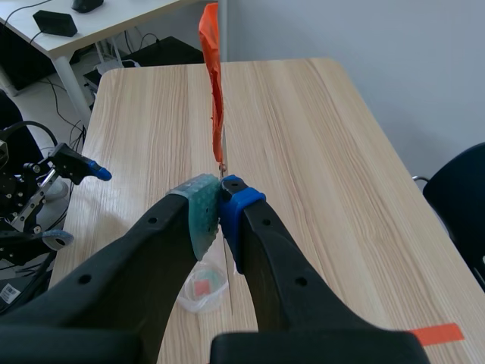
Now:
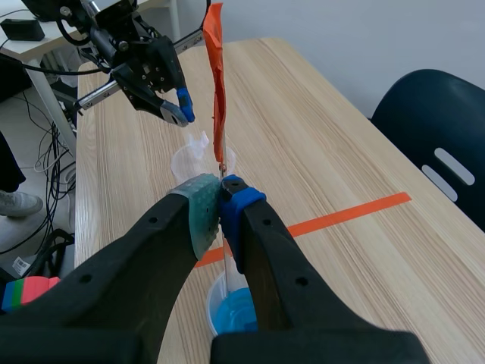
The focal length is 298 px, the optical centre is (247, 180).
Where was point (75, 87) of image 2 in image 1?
hidden
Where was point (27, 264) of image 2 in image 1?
[17, 291]
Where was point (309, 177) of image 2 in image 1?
[333, 273]
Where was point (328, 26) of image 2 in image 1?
[395, 47]
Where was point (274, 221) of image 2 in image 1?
on the gripper
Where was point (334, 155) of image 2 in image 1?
[371, 244]
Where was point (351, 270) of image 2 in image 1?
out of view
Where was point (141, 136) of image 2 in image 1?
[146, 179]
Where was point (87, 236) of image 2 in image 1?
hidden
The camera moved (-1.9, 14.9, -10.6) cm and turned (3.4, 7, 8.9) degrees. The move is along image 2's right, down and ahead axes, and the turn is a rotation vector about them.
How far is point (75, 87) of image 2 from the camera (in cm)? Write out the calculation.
In image 1: hidden, so can't triangulate
Depth ~ 117.4 cm
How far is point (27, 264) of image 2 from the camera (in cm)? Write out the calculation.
In image 1: (17, 291)
Lens distortion: too large to triangulate
Depth ~ 61.6 cm
